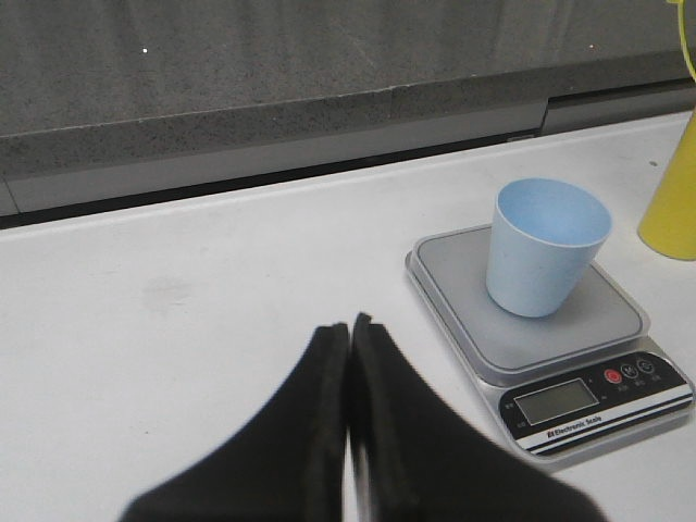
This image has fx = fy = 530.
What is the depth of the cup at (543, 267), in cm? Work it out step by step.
True span ≈ 10.1 cm
Opposite edges: (536, 317), (558, 181)
Span in the image = sqrt((558 - 536)^2 + (317 - 181)^2) = 138 px
Depth = focal length * true span / span in the image = 530 * 10.1 / 138 = 38.8 cm
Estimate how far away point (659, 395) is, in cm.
37.2
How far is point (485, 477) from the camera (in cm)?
6.2
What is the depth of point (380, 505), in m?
0.064
